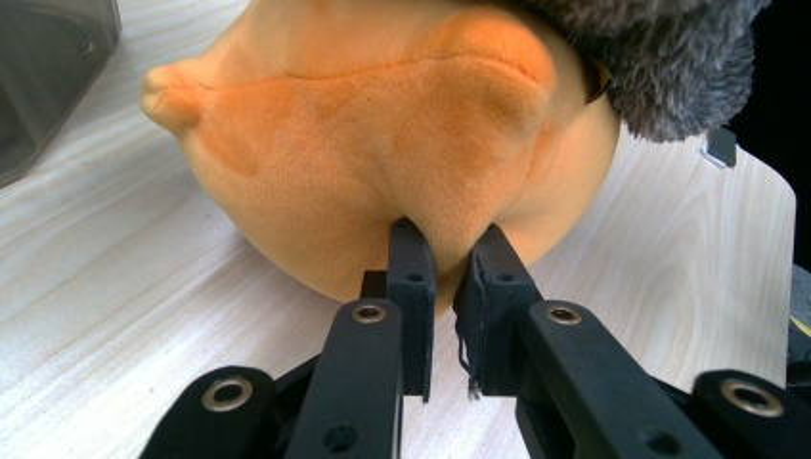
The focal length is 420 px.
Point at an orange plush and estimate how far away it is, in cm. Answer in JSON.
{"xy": [362, 113], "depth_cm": 10.4}
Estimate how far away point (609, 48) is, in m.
0.116
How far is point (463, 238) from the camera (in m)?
0.091
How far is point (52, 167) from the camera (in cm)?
16.4
